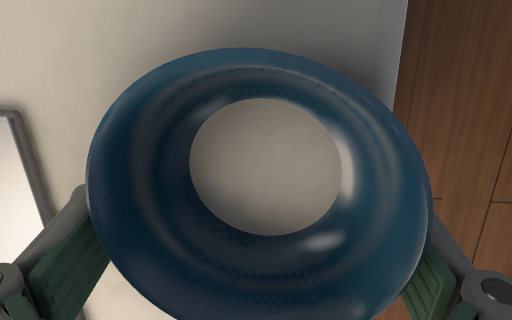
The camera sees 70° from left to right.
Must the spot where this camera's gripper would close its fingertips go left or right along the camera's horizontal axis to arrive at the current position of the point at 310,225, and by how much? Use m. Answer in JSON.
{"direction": "right", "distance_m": 0.022}

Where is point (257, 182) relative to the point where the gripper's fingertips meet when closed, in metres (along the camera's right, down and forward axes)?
(0.003, -0.010, -0.011)

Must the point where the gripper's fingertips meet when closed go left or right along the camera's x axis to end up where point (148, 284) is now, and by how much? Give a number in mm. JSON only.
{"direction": "left", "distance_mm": 30}

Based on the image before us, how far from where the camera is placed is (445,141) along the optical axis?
3.498 ft

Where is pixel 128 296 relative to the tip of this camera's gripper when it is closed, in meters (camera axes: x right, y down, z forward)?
(-0.053, 0.041, 0.023)

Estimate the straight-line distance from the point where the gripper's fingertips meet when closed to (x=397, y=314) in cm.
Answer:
146.5

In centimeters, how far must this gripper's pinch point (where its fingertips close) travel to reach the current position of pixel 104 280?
7.4

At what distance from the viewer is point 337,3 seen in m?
0.10

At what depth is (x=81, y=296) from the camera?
0.354 feet

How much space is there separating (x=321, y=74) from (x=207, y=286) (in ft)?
0.27

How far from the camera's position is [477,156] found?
1.07 meters

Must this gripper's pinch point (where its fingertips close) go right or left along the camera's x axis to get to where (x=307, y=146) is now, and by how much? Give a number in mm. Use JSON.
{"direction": "right", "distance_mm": 19}

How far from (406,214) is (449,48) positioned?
1.03m

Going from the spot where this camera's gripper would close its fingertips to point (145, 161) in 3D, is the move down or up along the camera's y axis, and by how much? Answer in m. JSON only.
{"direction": "up", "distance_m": 0.018}

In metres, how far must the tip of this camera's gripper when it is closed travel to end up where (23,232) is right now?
0.09

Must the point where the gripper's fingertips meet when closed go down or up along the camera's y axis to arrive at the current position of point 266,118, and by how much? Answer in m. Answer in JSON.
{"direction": "up", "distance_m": 0.031}

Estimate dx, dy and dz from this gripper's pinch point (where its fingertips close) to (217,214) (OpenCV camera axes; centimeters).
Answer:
(-1.1, 0.2, -0.3)

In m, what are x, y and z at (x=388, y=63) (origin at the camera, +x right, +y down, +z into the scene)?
(0.037, -0.027, 0.103)

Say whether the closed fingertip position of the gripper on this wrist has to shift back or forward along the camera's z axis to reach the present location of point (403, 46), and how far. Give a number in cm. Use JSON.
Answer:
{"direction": "forward", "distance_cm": 83.9}

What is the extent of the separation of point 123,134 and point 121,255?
1.47 inches
